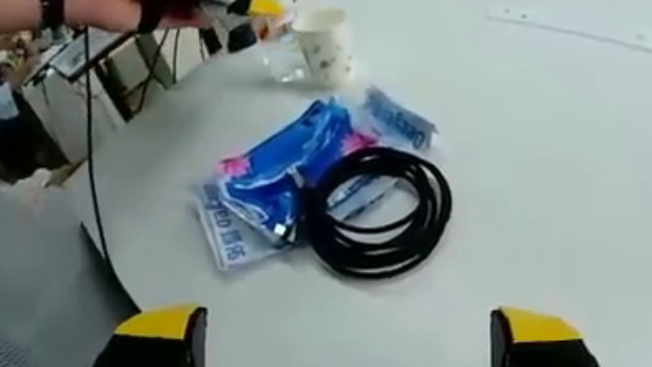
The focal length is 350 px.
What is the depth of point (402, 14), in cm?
56.1
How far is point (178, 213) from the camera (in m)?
0.318
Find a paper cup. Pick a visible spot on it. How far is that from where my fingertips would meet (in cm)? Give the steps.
Where the fingertips would meet: at (369, 288), depth ≈ 12.8 cm
Paper cup: at (324, 52), depth ≈ 38.4 cm
Forward = object depth − fingertip depth = 38.4 − 12.8 = 25.6 cm
Right of the fingertips ≈ -2.9 cm
Down from the fingertips ≈ -16.0 cm
Distance = √(forward² + right² + down²) = √(25.6² + (-2.9)² + (-16.0)²) = 30.3 cm
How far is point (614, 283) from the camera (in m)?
0.168
